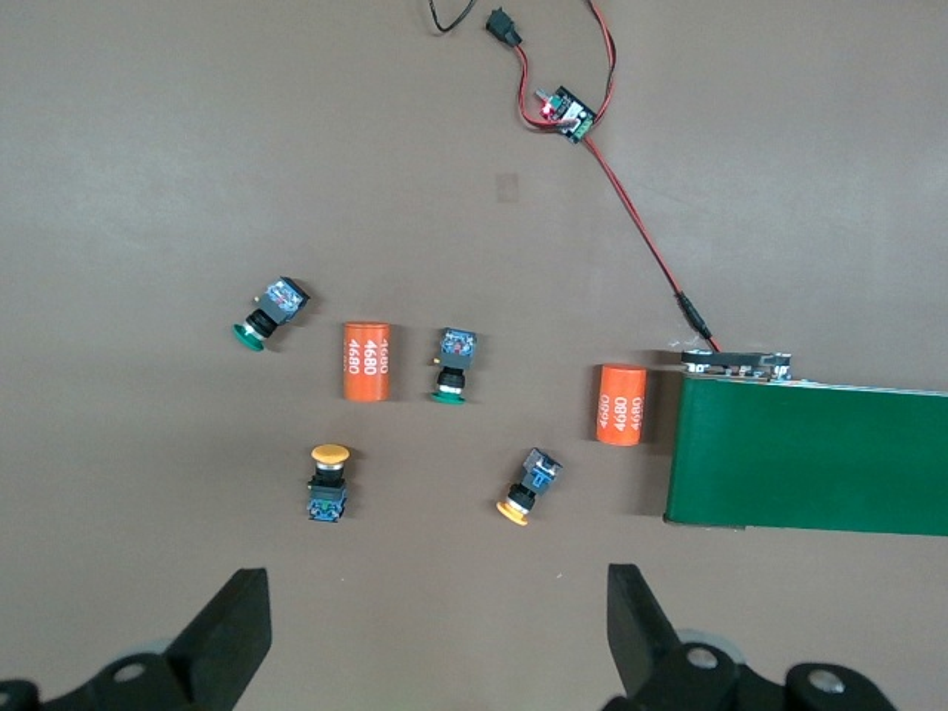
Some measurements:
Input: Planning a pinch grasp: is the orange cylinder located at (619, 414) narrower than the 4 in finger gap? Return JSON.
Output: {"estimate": true}
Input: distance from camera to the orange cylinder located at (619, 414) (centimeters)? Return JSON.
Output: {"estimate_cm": 58.9}
